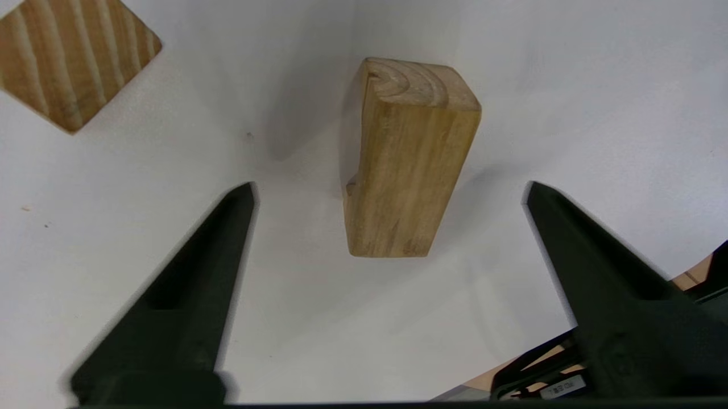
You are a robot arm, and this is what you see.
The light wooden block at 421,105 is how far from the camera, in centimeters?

That's 9.3 cm.

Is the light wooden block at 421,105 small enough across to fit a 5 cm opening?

Yes.

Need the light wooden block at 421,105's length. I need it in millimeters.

Maybe 65 mm.

